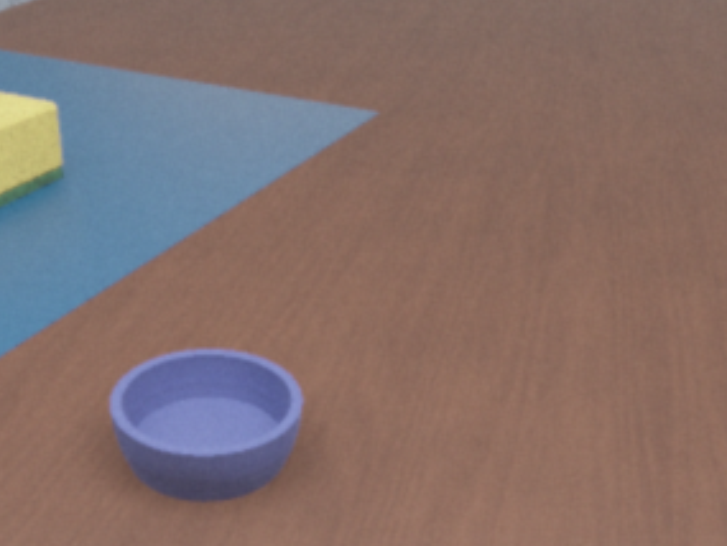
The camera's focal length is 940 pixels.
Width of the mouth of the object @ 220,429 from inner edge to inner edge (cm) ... 5 centimeters
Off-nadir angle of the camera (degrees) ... 65°
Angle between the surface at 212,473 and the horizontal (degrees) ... 82°
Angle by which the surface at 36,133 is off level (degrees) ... 90°
